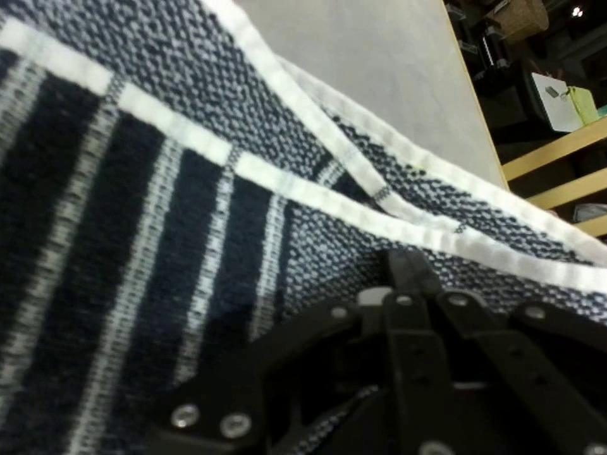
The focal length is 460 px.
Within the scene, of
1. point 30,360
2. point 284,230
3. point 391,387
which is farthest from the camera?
point 284,230

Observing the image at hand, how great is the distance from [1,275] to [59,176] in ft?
0.10

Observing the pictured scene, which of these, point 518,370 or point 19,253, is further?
point 19,253

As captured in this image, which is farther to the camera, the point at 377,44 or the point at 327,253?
the point at 377,44

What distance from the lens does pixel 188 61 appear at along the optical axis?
0.15 metres

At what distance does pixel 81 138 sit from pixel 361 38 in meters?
0.21

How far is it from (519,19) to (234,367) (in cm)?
271.8

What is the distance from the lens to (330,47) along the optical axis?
0.27 m

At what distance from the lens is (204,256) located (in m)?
0.15

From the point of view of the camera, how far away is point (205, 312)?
0.14 meters

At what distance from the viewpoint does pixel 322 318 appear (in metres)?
0.12

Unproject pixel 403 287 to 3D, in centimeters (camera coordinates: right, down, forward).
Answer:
(3.0, 1.8, 13.7)

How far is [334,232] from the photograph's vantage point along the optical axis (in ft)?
0.56

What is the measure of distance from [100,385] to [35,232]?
43 millimetres

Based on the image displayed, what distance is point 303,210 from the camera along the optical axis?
171mm

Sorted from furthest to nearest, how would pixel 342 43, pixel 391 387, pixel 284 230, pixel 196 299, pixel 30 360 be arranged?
pixel 342 43
pixel 284 230
pixel 196 299
pixel 30 360
pixel 391 387

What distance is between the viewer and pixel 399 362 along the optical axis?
0.305 ft

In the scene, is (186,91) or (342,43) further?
(342,43)

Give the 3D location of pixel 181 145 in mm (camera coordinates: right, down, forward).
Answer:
(-40, -27, 154)

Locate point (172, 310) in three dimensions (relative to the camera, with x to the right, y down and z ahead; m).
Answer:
(-0.038, 0.024, 0.137)

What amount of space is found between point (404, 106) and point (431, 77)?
5.7cm

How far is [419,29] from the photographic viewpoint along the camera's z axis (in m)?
0.35

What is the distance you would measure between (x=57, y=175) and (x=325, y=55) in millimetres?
176
